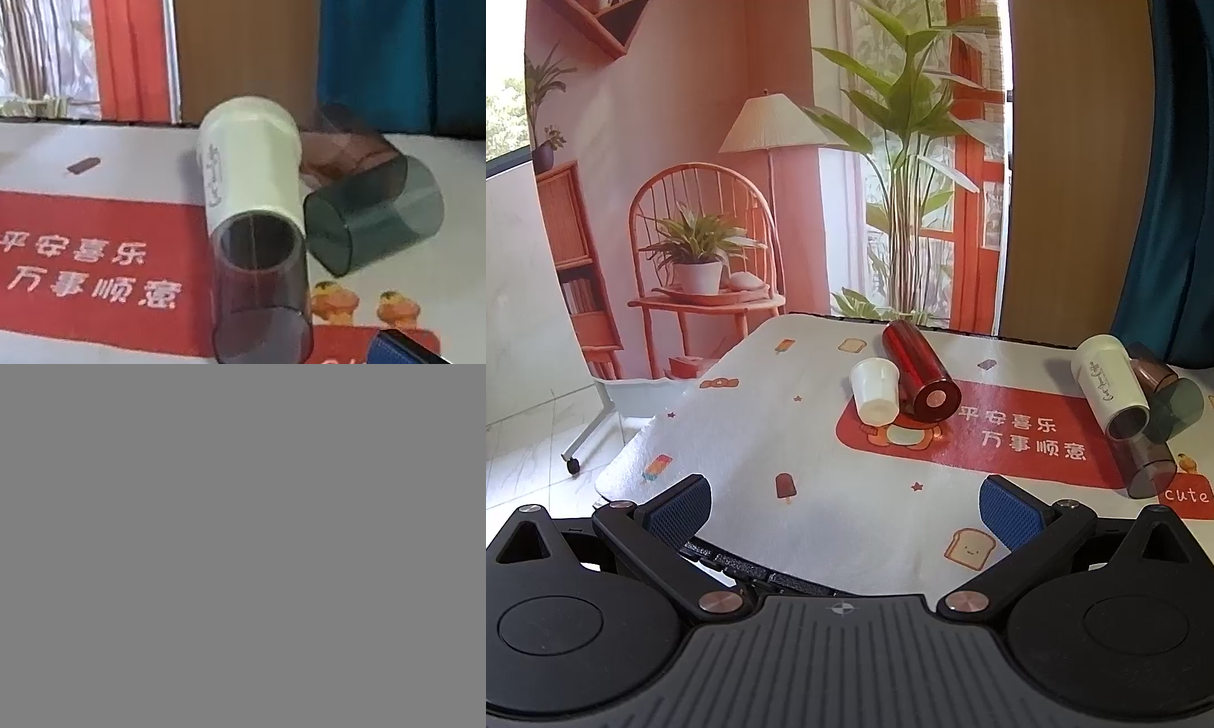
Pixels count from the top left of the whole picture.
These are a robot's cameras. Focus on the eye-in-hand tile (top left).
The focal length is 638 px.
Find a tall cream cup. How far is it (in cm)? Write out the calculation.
Pixel: (250, 170)
Endpoints: (201, 171), (298, 165)
Size in the image = √((298 − 201)² + (171 − 165)²) = 97 px
Actual size ≈ 7.5 cm
Distance = focal length × actual size ÷ size in the image = 638 × 7.5 ÷ 97 = 49.3 cm
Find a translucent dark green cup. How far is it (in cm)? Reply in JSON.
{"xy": [373, 217], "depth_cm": 43.6}
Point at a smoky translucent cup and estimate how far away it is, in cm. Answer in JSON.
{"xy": [263, 302], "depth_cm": 35.8}
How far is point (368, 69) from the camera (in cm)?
61.4
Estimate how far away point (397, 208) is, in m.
0.443
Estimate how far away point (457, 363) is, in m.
0.368
